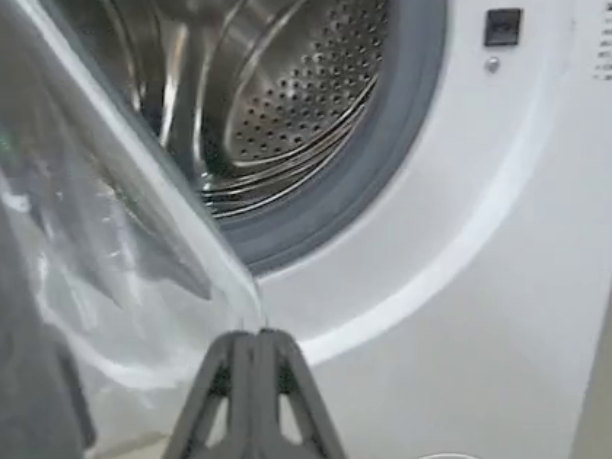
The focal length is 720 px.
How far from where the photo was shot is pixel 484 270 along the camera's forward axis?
50.4cm

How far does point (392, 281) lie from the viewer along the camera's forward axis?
522 millimetres

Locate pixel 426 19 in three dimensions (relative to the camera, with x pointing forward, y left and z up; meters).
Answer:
(0.448, -0.071, 0.125)

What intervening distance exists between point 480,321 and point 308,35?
1.341ft

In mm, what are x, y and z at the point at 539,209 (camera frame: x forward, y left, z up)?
(488, -154, 12)

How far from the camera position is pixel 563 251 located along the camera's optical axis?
1.650ft

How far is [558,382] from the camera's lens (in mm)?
554

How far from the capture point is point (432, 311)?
516mm

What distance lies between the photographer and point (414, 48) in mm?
455

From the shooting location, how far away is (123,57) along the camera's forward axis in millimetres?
795

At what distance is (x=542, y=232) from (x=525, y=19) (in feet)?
0.454

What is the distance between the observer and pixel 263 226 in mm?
507

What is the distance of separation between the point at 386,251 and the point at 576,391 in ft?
0.644

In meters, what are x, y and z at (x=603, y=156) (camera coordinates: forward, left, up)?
(0.474, -0.190, 0.046)

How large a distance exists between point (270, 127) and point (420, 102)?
381 mm

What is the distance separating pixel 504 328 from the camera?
0.527 m

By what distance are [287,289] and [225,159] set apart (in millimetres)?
364
